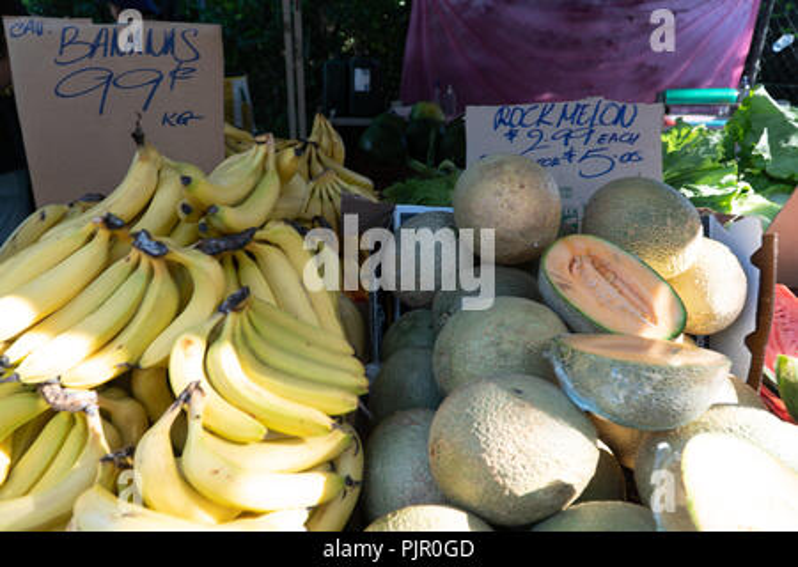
Operator: What's the real length of the orange melon flesh near (609, 289), longest dimension? In centimetres, please.
Robot: 15.5 cm
Operator: In the real world, how long is the handwritten sign near (571, 142)? In centimetres, please.
Robot: 26.6 cm
Operator: What's the distance between the rockmelon near (637, 378) and the handwritten sign near (571, 142)? In centimetres, please.
Robot: 50.5 cm
Operator: Measure longest side of the rockmelon near (637, 378). In centimetres, please.
Robot: 14.2 cm
